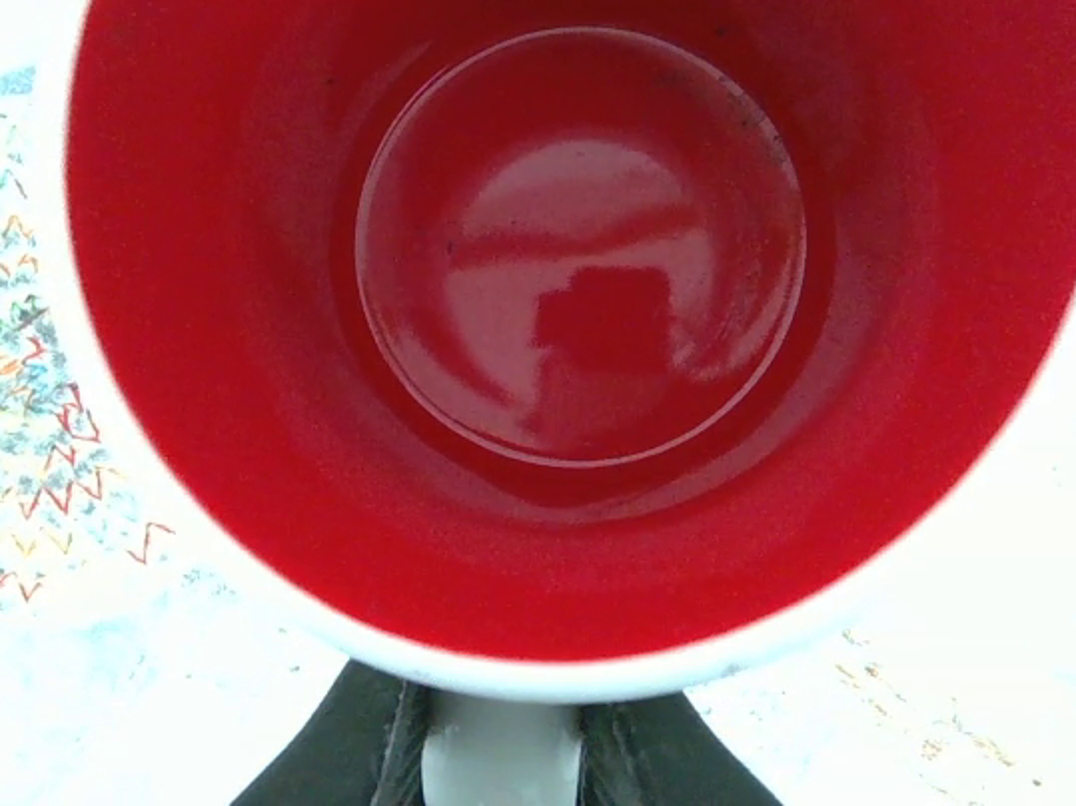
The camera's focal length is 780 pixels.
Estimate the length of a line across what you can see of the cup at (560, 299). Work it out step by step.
Physical span ≈ 8.3 cm
Opposite edges: (54, 299), (1071, 299)
Span in the image = 1071 − 54 = 1017 px
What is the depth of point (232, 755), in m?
0.160
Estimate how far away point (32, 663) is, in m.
0.164
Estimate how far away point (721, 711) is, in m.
0.150
